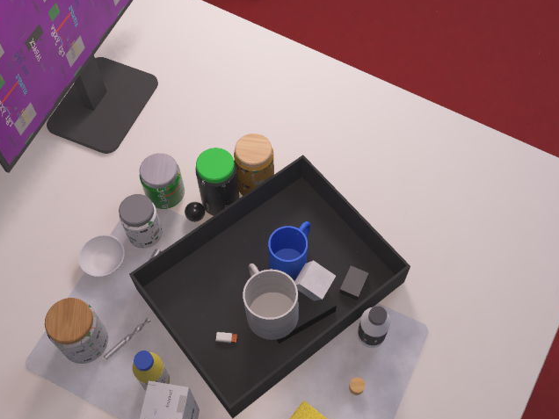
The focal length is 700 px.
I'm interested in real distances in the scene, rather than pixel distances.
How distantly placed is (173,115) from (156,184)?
9.71 inches

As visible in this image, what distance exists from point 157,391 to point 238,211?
402 millimetres

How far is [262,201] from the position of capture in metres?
1.39

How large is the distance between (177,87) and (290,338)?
0.62m

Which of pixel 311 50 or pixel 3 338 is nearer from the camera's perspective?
pixel 3 338

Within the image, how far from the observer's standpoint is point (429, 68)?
7.648 ft

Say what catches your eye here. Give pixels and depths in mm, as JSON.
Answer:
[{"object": "ball", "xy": [194, 212], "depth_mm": 1350}, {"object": "jar", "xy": [216, 179], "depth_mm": 1262}, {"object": "bottle", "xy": [149, 369], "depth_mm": 1133}]

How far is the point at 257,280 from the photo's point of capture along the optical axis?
1.22 metres

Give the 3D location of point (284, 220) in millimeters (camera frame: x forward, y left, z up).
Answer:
(1380, -9, -21)

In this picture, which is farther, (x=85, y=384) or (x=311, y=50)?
(x=311, y=50)

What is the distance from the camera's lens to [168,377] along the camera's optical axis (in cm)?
122.1

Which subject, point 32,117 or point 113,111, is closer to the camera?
point 32,117

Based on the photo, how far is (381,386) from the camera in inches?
48.45

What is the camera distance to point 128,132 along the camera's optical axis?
148.4 centimetres

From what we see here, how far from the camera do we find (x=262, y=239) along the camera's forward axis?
136.0 centimetres

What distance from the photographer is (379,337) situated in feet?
3.98

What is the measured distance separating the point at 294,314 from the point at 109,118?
2.014 feet

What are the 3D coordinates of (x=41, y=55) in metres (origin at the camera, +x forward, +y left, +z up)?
(1.231, 0.418, 0.271)
